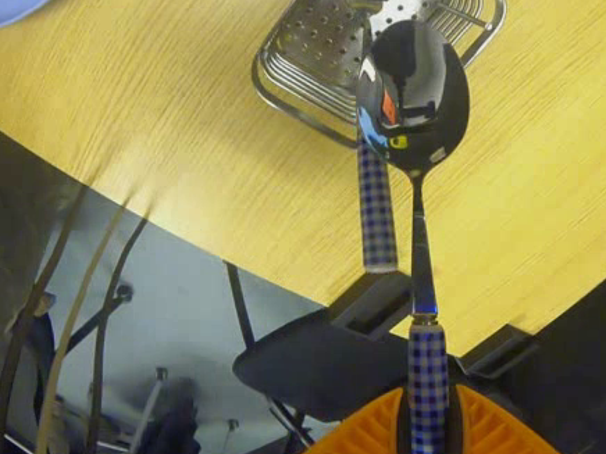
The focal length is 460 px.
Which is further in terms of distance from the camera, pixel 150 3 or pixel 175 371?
pixel 175 371

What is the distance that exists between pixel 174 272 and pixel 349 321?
112.1cm

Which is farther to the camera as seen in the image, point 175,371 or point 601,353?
point 175,371

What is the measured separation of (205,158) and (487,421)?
0.878 ft

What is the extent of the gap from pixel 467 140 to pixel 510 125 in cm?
3.4

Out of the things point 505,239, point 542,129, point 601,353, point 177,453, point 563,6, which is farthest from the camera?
point 177,453

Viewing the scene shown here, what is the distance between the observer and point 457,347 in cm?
47.7

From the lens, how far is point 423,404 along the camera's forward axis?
0.388 feet

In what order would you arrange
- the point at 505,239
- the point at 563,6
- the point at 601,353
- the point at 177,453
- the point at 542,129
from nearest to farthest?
1. the point at 563,6
2. the point at 542,129
3. the point at 505,239
4. the point at 601,353
5. the point at 177,453

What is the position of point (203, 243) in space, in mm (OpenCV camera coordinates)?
(-82, 15, 368)

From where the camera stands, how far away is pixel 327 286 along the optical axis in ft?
1.310

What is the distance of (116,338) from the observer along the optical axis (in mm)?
1617

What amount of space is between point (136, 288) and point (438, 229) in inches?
52.07

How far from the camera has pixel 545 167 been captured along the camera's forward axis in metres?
0.313

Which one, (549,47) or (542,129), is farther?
(542,129)

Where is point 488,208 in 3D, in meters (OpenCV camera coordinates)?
(0.147, -0.016, 0.342)

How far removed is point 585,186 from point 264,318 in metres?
1.333

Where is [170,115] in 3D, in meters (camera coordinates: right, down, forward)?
(-0.094, -0.083, 0.295)

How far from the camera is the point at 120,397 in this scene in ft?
6.075

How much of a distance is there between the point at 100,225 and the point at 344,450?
1.346 meters

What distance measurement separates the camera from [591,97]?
272 millimetres

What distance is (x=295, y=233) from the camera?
14.19 inches

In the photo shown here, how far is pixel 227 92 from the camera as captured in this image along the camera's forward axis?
11.18 inches
